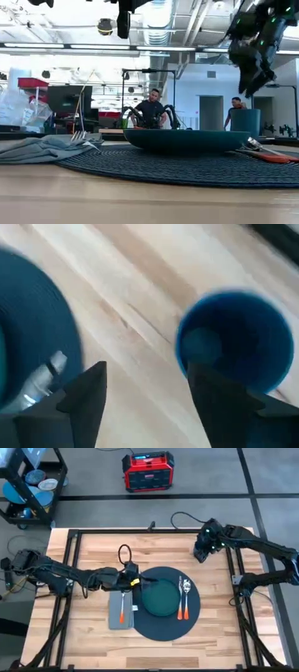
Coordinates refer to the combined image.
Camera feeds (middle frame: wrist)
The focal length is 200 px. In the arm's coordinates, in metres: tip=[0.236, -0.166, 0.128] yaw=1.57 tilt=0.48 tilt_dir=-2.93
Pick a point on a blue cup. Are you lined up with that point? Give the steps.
Blue cup: at (235, 342)
Spot straight below the gripper: (151, 364)
Gap right in the image ≈ 0.088 m
Gap up in the image ≈ 0.024 m
Image right, in the arm's axes = (cos(yaw), sin(yaw)) = (cos(1.57), sin(1.57)) = (0.001, 1.000)
Image up, in the arm's axes = (-sin(yaw), cos(yaw)) = (-1.000, 0.001)
Move = gap right × image right + gap up × image up = 0.088 × (0.001, 1.000) + 0.024 × (-1.000, 0.001) = (-0.024, 0.088) m
Goal = tip + move = (0.236, -0.166) + (-0.024, 0.088) = (0.212, -0.078) m
Length of the move = √((-0.024)² + 0.088²) = 0.091 m
Lined up (within 0.02 m)? 0.091 ≥ 0.02, so no
